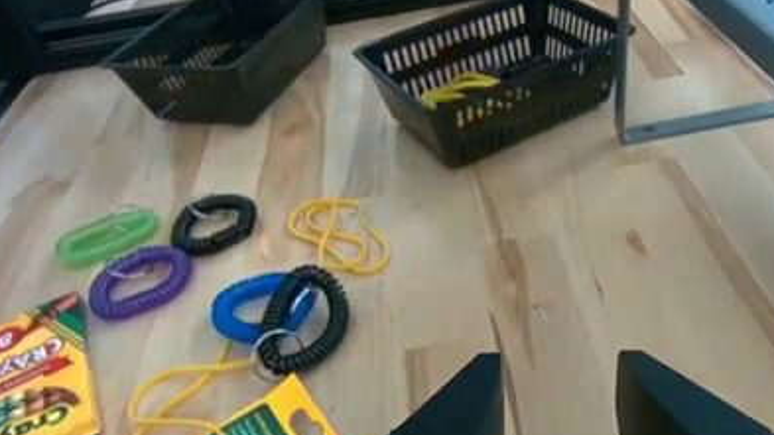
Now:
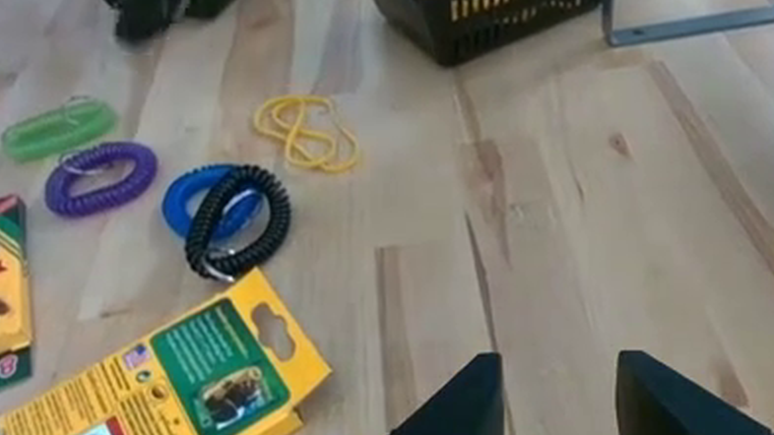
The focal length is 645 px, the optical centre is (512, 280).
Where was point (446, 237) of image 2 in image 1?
[472, 337]
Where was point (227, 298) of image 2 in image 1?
[265, 404]
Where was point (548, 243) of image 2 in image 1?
[570, 342]
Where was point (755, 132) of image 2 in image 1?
[766, 226]
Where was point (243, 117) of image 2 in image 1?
[278, 220]
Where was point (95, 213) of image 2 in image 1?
[138, 316]
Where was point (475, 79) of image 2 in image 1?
[493, 177]
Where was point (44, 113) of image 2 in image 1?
[94, 220]
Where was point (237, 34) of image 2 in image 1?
[271, 140]
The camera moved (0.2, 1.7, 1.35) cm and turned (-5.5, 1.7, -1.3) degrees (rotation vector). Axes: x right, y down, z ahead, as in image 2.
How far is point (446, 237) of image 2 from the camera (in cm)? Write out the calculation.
Same point in image 1: (472, 337)
Lens distortion: small
Without the rotation = (472, 337) rotated by (5.5, -1.7, 1.3) degrees = (452, 274)
Shift in y = 274 − 237 = 37 px
Pixels from centre = 274 − 280 = -6 px
Depth = (focal length × move down − pixels from centre × move ahead) / shift = (645 × 1.7 − (-6) × 1.35) / 37 = (1096.5 − (-8.1)) / 37 = 1104.6 / 37 = 29.9 cm
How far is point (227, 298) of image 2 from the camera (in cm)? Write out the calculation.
Same point in image 1: (265, 404)
Lens distortion: small
Without the rotation = (265, 404) rotated by (5.5, -1.7, 1.3) degrees = (244, 336)
Shift in y = 336 − 298 = 38 px
Pixels from centre = 336 − 280 = 56 px
Depth = (focal length × move down − pixels from centre × move ahead) / shift = (645 × 1.7 − 56 × 1.35) / 38 = (1096.5 − 75.6) / 38 = 1020.9 / 38 = 26.9 cm
